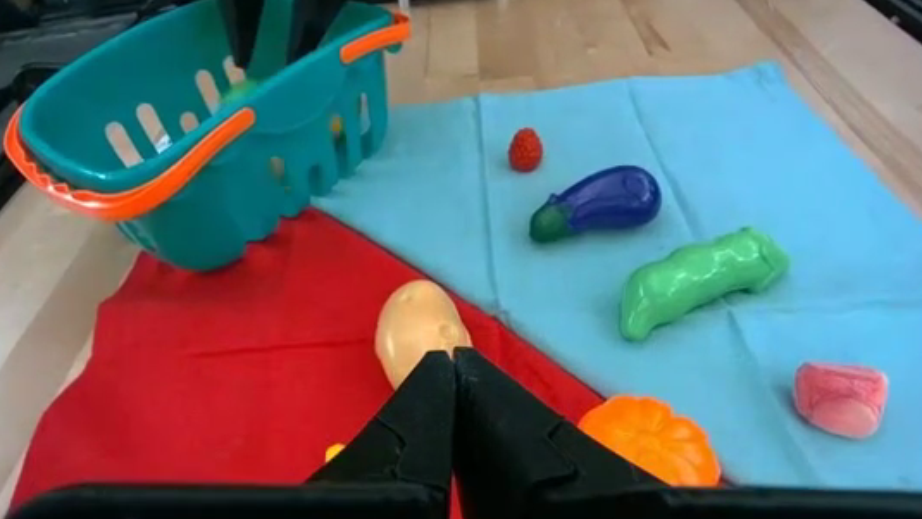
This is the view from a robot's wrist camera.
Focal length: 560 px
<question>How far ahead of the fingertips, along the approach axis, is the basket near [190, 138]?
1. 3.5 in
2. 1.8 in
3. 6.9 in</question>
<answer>3. 6.9 in</answer>
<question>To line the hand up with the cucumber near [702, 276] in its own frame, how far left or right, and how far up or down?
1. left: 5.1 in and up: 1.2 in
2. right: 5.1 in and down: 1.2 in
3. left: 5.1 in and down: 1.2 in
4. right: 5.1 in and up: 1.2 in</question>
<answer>2. right: 5.1 in and down: 1.2 in</answer>
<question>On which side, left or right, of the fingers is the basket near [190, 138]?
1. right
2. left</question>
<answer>2. left</answer>
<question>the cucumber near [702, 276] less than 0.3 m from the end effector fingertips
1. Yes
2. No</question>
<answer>1. Yes</answer>
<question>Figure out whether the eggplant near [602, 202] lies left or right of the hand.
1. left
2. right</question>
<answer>2. right</answer>
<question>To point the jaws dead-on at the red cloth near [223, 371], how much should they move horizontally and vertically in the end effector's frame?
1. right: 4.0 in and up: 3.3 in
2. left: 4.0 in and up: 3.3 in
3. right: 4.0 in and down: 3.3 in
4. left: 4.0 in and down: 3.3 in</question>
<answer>4. left: 4.0 in and down: 3.3 in</answer>
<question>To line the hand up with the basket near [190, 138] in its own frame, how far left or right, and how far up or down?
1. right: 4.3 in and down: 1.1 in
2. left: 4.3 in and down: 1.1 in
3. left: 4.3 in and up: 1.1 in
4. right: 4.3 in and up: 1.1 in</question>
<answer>3. left: 4.3 in and up: 1.1 in</answer>
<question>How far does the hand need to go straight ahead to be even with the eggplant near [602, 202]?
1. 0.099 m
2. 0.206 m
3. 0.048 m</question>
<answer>2. 0.206 m</answer>
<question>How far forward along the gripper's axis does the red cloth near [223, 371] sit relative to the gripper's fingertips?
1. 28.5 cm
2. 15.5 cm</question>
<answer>2. 15.5 cm</answer>
